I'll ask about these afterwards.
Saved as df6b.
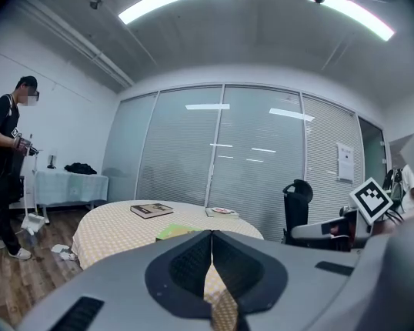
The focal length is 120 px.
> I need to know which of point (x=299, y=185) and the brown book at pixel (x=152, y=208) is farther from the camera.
point (x=299, y=185)
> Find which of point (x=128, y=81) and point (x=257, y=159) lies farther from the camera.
point (x=128, y=81)
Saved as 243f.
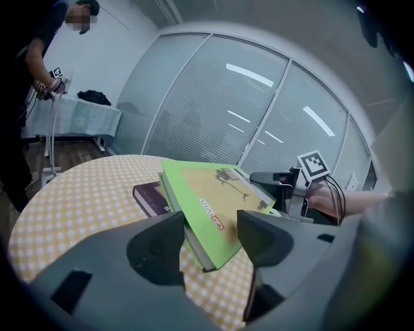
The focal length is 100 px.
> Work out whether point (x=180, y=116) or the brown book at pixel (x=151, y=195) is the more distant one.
point (x=180, y=116)
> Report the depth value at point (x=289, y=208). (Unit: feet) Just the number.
0.6
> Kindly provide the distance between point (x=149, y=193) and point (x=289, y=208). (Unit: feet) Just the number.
1.1
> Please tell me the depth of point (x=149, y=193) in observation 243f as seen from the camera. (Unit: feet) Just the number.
0.7
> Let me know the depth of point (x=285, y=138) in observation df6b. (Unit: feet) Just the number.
4.0
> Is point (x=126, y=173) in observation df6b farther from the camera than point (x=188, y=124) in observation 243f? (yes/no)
yes
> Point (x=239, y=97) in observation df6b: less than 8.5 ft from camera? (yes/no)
yes
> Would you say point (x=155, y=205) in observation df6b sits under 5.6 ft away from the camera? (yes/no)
yes
